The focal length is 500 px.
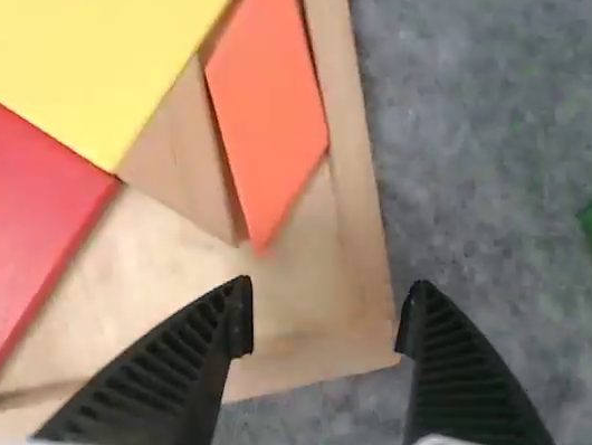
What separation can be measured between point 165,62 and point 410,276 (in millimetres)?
85

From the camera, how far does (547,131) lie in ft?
0.46

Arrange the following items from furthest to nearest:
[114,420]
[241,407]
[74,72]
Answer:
[241,407] > [74,72] > [114,420]

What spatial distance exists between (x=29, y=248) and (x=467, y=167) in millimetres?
114

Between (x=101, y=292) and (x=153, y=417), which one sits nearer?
(x=153, y=417)

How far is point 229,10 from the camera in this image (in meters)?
0.12

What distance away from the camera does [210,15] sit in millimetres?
118

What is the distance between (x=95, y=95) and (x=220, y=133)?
3.0cm

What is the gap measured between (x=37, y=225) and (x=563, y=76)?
0.463 feet

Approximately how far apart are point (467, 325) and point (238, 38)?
0.08 metres

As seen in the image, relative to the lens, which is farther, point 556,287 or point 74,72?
point 556,287

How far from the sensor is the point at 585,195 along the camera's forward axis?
14.3 cm

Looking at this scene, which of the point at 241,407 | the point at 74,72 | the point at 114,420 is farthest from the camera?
the point at 241,407

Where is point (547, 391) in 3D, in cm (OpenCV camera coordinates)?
(7.3, 4.9, 14.9)

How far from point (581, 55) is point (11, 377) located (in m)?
0.17

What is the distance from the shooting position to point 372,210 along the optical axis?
13.3 centimetres

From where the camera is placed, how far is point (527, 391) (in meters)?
0.15

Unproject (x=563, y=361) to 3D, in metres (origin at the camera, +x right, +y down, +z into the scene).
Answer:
(0.077, 0.040, 0.148)

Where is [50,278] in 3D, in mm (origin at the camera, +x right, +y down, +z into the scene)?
(-60, 14, 123)

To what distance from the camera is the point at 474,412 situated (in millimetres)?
86

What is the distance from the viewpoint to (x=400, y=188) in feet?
0.45

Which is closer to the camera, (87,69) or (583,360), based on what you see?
(87,69)

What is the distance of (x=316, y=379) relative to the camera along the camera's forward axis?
0.13m
